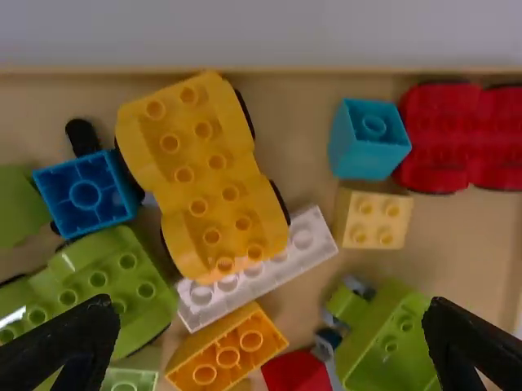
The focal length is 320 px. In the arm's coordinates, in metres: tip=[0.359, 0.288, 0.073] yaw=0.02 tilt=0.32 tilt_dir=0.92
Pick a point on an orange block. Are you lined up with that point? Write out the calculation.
Orange block: pixel (226, 349)
Going straight down, the gripper lands at: (242, 243)
Error right in the picture ~ -0.010 m
Error up in the picture ~ -0.066 m
Picture right, in the arm's axes = (cos(yaw), sin(yaw)) = (cos(0.02), sin(0.02)) = (1.000, 0.020)
Picture up, in the arm's axes = (-sin(yaw), cos(yaw)) = (-0.020, 1.000)
Move = error right * picture right + error up * picture up = -0.010 * (1.000, 0.020) + (-0.066) * (-0.020, 1.000) = (-0.009, -0.066) m
New position = tip + move = (0.359, 0.288) + (-0.009, -0.066) = (0.350, 0.222) m
Distance to move = sqrt((-0.009)**2 + (-0.066)**2) = 0.067 m
Lined up (within 0.02 m)? 0.067 >= 0.02, so no
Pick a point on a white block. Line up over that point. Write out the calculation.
White block: pixel (314, 235)
Going straight down, the gripper lands at: (242, 243)
Error right in the picture ~ 0.043 m
Error up in the picture ~ -0.006 m, ignoring height (the point only appears above the landing spot because of the viewpoint)
Picture right, in the arm's axes = (cos(yaw), sin(yaw)) = (cos(0.02), sin(0.02)) = (1.000, 0.020)
Picture up, in the arm's axes = (-sin(yaw), cos(yaw)) = (-0.020, 1.000)
Move = error right * picture right + error up * picture up = 0.043 * (1.000, 0.020) + (-0.006) * (-0.020, 1.000) = (0.043, -0.005) m
New position = tip + move = (0.359, 0.288) + (0.043, -0.005) = (0.402, 0.283) m
Distance to move = sqrt(0.043**2 + (-0.005)**2) = 0.043 m
Lined up before the move (within 0.02 m)? 0.043 >= 0.02, so no
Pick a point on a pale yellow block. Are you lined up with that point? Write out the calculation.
Pale yellow block: pixel (373, 218)
Going straight down, the gripper lands at: (242, 243)
Error right in the picture ~ 0.077 m
Error up in the picture ~ 0.003 m
Picture right, in the arm's axes = (cos(yaw), sin(yaw)) = (cos(0.02), sin(0.02)) = (1.000, 0.020)
Picture up, in the arm's axes = (-sin(yaw), cos(yaw)) = (-0.020, 1.000)
Move = error right * picture right + error up * picture up = 0.077 * (1.000, 0.020) + 0.003 * (-0.020, 1.000) = (0.077, 0.005) m
New position = tip + move = (0.359, 0.288) + (0.077, 0.005) = (0.436, 0.293) m
Distance to move = sqrt(0.077**2 + 0.005**2) = 0.077 m
Lined up (within 0.02 m)? 0.077 >= 0.02, so no
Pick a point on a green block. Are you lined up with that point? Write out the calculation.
Green block: pixel (391, 338)
Going straight down, the gripper lands at: (242, 243)
Error right in the picture ~ 0.094 m
Error up in the picture ~ -0.076 m
Picture right, in the arm's axes = (cos(yaw), sin(yaw)) = (cos(0.02), sin(0.02)) = (1.000, 0.020)
Picture up, in the arm's axes = (-sin(yaw), cos(yaw)) = (-0.020, 1.000)
Move = error right * picture right + error up * picture up = 0.094 * (1.000, 0.020) + (-0.076) * (-0.020, 1.000) = (0.096, -0.074) m
New position = tip + move = (0.359, 0.288) + (0.096, -0.074) = (0.455, 0.214) m
Distance to move = sqrt(0.096**2 + (-0.074)**2) = 0.121 m
Lined up (within 0.02 m)? 0.121 >= 0.02, so no
